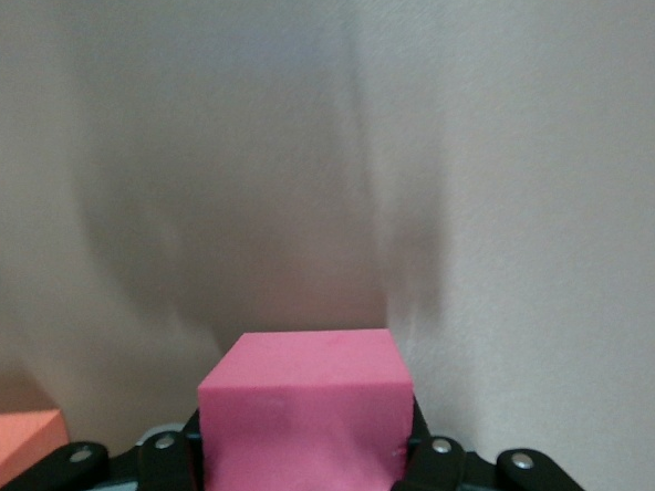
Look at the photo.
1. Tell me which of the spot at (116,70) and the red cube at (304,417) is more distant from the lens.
the spot at (116,70)
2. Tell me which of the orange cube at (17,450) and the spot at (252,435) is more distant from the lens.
the orange cube at (17,450)
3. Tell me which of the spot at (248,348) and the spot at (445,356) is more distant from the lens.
the spot at (445,356)
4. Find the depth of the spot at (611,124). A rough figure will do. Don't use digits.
six inches
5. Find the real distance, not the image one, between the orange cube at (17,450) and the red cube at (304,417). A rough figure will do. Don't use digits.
five inches
